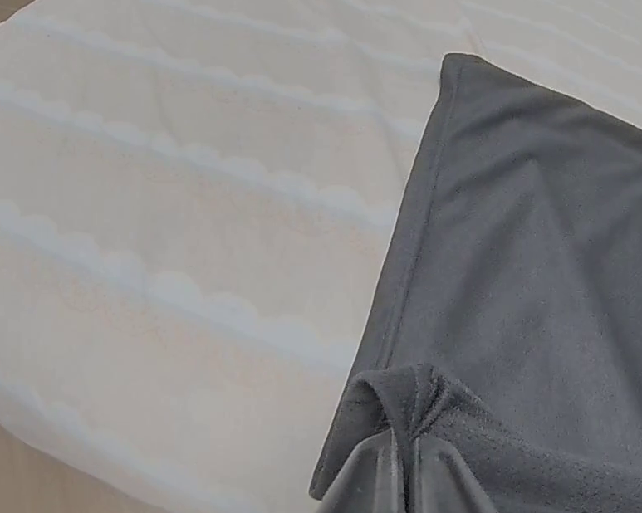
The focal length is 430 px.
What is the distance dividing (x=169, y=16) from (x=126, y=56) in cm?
6.5

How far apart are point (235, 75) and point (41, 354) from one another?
20.8cm

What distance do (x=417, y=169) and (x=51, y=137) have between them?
0.225 m

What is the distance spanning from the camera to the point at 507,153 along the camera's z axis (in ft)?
0.819

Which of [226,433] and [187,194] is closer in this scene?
[226,433]

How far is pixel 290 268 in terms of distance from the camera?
0.677 feet

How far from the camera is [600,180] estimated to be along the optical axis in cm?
24.6

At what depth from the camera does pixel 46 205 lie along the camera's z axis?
0.720ft

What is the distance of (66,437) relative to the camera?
17.7 cm

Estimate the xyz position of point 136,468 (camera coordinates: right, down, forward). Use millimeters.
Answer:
(-80, 89, 171)

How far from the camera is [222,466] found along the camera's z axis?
16.6 centimetres

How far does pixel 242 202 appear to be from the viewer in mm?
225

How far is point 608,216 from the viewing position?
0.754ft

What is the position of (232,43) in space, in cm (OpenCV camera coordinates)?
(-7.3, -16.0, 30.9)

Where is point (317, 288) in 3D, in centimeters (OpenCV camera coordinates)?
(-0.2, 1.5, 20.2)

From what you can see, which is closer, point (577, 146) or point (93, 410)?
point (93, 410)

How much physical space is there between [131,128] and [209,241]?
0.101 meters

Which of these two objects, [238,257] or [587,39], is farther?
[587,39]

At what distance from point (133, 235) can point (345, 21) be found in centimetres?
24.8

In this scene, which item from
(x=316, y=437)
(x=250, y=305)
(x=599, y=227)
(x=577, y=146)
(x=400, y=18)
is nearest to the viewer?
(x=316, y=437)

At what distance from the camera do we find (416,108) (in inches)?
10.82

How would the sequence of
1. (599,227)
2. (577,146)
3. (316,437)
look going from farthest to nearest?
(577,146) > (599,227) > (316,437)

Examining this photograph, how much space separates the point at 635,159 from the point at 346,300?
0.810ft
